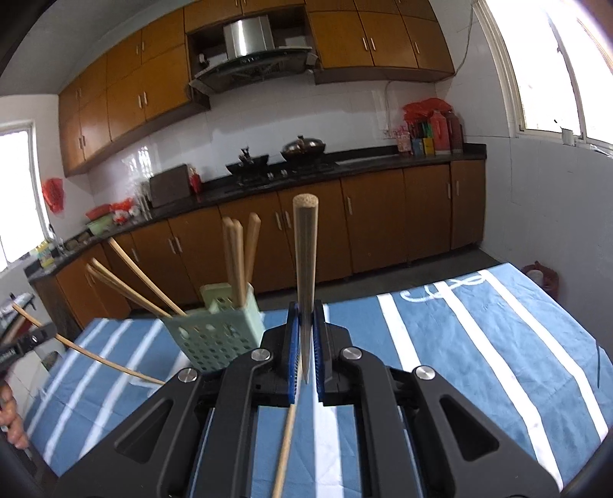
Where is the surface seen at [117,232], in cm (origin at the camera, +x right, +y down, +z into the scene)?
(-144.6, -12.4, 138.7)

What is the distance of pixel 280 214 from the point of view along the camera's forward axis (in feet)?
4.680

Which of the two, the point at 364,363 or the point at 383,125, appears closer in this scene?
the point at 364,363

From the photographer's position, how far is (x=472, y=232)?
1543 mm

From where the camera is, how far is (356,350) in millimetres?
80

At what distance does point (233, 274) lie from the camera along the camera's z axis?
22.3cm

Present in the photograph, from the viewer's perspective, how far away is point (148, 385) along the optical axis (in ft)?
1.010

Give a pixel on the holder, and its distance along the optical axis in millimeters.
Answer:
(215, 337), 282 millimeters

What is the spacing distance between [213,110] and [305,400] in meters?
2.074

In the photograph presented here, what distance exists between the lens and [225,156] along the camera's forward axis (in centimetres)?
178.9

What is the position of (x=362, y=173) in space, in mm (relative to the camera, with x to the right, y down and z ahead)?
(337, -455, 1356)

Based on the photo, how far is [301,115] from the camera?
1.703 m

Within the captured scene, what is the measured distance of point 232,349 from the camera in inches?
11.56

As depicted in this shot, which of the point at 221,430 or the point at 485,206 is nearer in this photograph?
the point at 221,430

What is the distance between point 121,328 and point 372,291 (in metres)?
1.383

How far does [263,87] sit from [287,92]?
20.8cm

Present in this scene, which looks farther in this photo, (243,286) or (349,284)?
(349,284)

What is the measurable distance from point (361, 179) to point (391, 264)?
2.125ft
